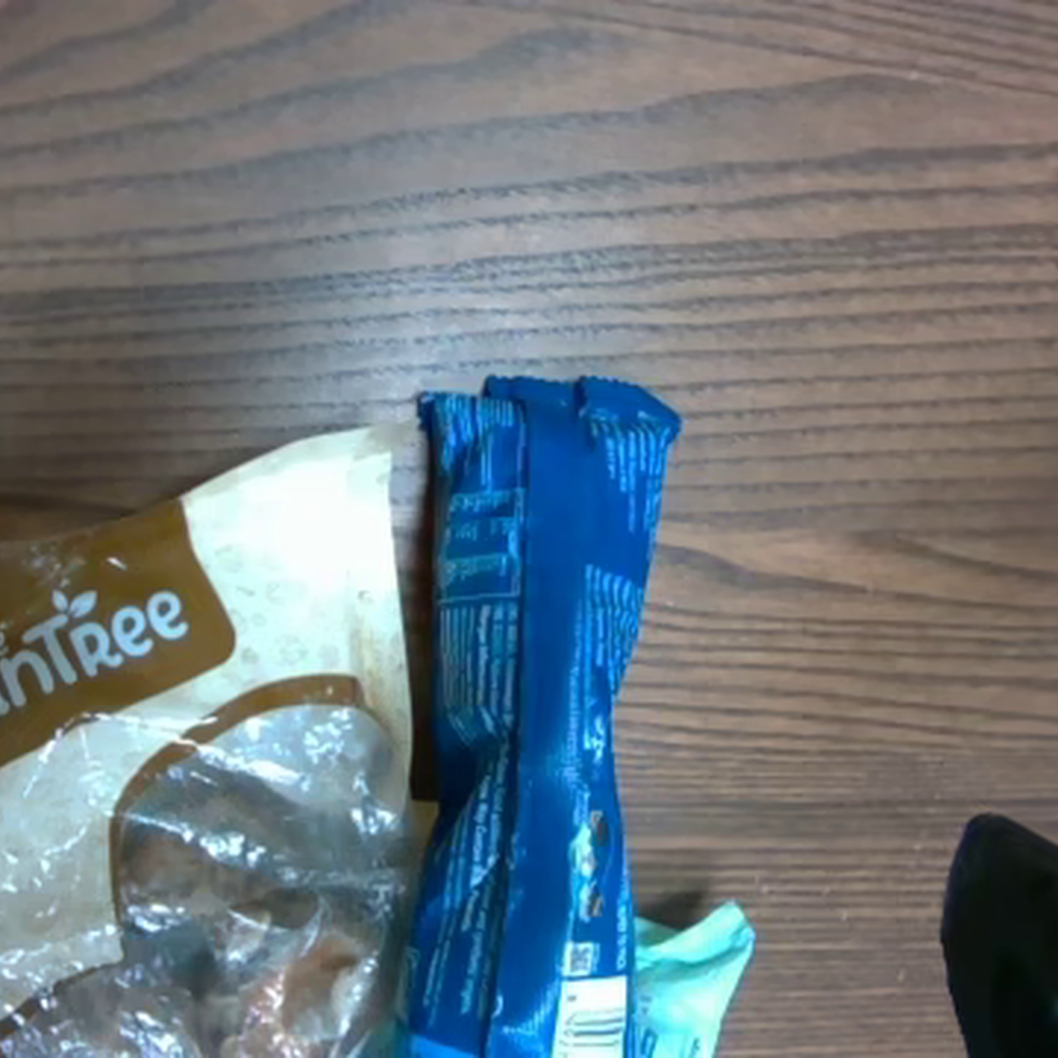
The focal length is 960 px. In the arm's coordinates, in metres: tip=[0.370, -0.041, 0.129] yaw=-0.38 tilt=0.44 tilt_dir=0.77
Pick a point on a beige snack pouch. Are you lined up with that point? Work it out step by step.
Beige snack pouch: pixel (110, 692)
Going straight down, the gripper lands at: (328, 663)
Offset right in the picture: about -0.043 m
Offset up in the picture: about -0.003 m
Picture right, in the arm's axes = (cos(yaw), sin(yaw)) = (cos(-0.38), sin(-0.38)) = (0.929, -0.371)
Picture up, in the arm's axes = (-sin(yaw), cos(yaw)) = (0.371, 0.929)
Move = offset right * picture right + offset up * picture up = -0.043 * (0.929, -0.371) + (-0.003) * (0.371, 0.929) = (-0.041, 0.013) m
Goal = tip + move = (0.370, -0.041) + (-0.041, 0.013) = (0.329, -0.028) m
Length of the move = sqrt((-0.041)^2 + 0.013^2) = 0.043 m
Lined up (within 0.02 m)? 0.043 >= 0.02, so no
